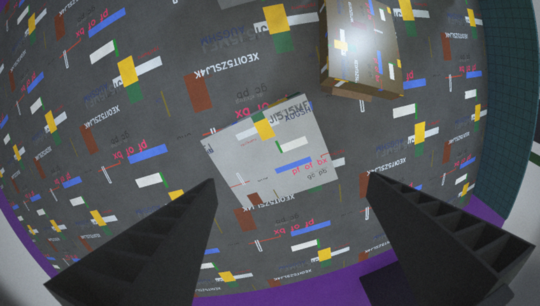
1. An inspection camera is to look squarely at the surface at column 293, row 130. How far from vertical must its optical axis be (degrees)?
approx. 12°
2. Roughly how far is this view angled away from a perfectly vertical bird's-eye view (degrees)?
approx. 23°
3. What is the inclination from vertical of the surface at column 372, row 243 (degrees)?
approx. 90°
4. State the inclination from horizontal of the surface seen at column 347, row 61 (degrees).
approx. 23°
